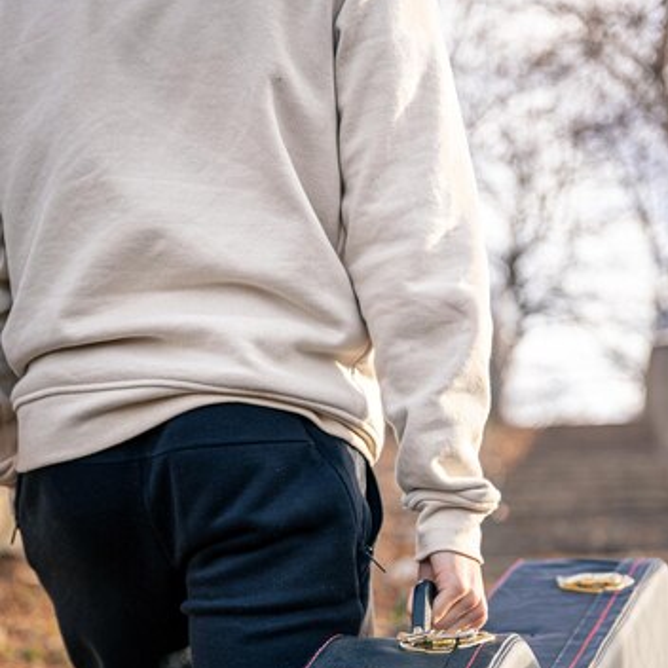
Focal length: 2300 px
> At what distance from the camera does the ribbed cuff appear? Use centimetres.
About 270 centimetres.
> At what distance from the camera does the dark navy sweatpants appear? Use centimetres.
About 261 centimetres.
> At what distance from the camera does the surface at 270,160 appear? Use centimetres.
About 263 centimetres.
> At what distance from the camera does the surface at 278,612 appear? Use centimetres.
About 260 centimetres.
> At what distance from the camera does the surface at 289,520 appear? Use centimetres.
About 258 centimetres.
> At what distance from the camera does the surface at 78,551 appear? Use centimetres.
About 268 centimetres.
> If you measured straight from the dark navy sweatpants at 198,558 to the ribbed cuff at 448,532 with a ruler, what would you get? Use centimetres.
About 30 centimetres.
